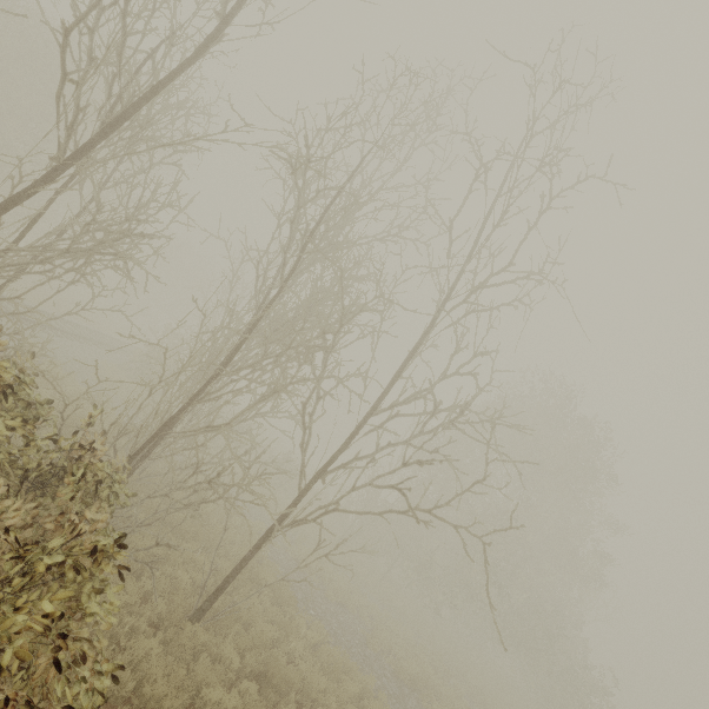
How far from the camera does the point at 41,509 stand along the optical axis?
4.53 meters

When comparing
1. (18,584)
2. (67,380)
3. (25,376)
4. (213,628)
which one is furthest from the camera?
(67,380)

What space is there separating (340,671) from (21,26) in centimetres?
3063

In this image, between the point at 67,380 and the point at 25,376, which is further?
the point at 67,380

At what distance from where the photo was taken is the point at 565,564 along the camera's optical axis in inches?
1034

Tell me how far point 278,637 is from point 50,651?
322 inches

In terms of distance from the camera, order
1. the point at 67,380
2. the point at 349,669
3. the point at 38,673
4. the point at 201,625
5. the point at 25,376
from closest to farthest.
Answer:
the point at 38,673 < the point at 25,376 < the point at 201,625 < the point at 349,669 < the point at 67,380

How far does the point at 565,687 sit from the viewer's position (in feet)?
71.4

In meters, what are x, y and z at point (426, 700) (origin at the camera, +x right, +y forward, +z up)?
(2.62, 13.50, -12.46)

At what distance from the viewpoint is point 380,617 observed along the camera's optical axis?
18696 mm

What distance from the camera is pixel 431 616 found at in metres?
25.4

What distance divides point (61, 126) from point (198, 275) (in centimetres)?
3008

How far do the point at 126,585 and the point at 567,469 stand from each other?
78.3 feet

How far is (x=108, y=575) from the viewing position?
24.2 feet

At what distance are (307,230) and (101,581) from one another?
698 centimetres

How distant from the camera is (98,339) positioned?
77.0 feet

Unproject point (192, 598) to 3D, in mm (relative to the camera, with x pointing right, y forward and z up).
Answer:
(-3558, 8317, -5372)

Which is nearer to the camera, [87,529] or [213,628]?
[87,529]

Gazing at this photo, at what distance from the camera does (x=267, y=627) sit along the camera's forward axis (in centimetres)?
880

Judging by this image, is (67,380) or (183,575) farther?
(67,380)

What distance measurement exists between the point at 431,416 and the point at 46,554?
21.9 feet

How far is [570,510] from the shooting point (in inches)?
1066

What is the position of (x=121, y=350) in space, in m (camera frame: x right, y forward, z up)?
(-15.61, 25.54, 0.30)
